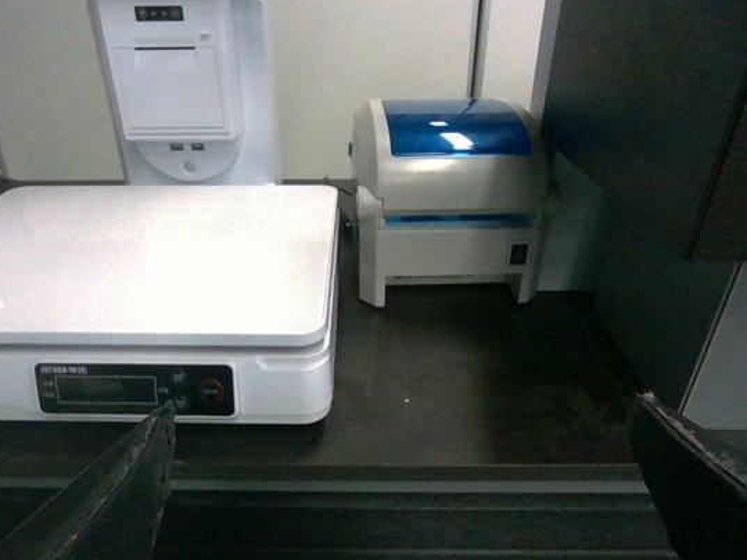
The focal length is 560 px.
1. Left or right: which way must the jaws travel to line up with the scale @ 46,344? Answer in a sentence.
With the gripper as reference, the scale @ 46,344 sits to the left.
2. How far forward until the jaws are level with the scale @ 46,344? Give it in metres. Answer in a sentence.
Depth-wise, along the approach, the scale @ 46,344 lies in front of the fingers by 0.216 m.
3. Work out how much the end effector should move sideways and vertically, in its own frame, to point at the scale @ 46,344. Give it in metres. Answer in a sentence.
The sideways and vertical offset from the gripper's axis to the scale @ 46,344 is 0.202 m left and 0.133 m down.
